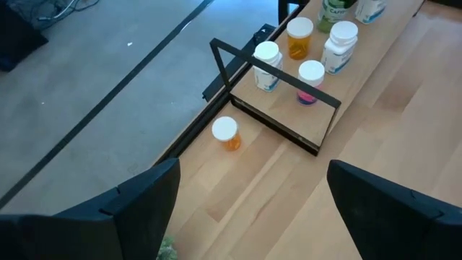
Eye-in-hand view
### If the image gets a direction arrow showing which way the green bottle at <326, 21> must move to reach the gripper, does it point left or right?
left

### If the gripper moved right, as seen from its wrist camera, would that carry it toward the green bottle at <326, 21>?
yes

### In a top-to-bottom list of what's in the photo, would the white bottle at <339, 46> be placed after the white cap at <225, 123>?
no

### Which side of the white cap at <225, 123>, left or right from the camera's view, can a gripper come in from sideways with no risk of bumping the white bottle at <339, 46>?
left

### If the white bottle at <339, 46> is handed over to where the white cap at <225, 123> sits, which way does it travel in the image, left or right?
left

